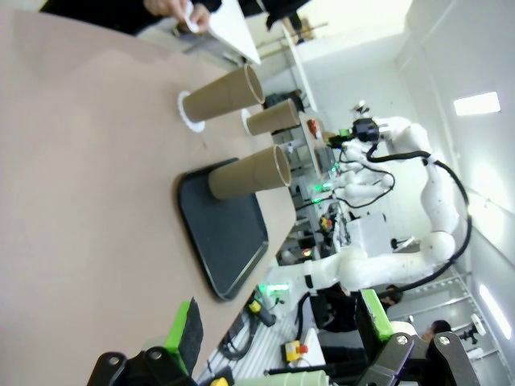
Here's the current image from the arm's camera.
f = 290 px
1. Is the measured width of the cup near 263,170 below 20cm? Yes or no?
Yes.
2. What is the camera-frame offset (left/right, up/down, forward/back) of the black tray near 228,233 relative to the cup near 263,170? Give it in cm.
left by 8, down by 13 and forward by 8
